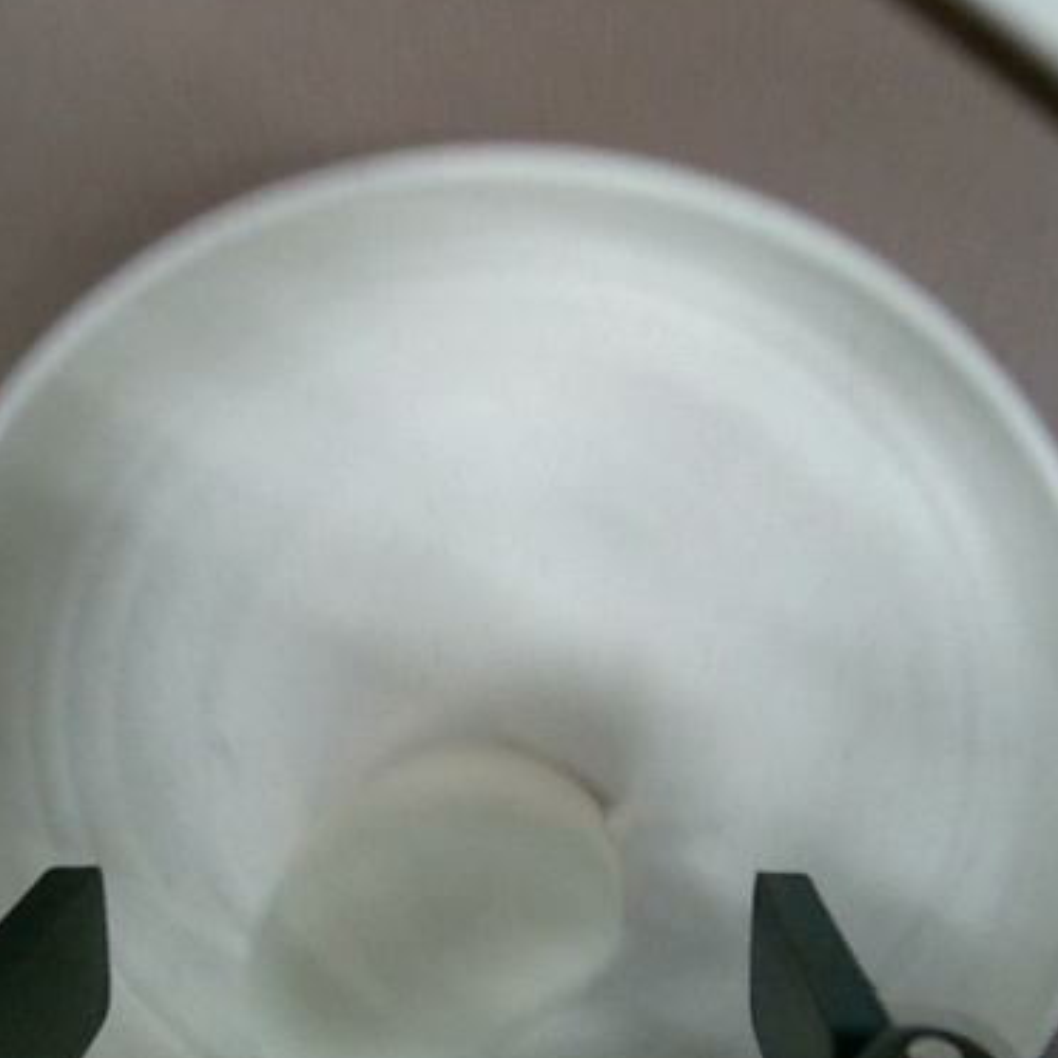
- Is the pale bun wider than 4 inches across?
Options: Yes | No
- No
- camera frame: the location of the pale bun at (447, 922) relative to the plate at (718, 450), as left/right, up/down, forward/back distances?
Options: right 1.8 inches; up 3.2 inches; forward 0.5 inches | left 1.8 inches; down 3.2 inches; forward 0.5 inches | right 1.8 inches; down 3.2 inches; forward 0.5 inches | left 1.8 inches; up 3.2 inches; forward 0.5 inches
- left 1.8 inches; down 3.2 inches; forward 0.5 inches
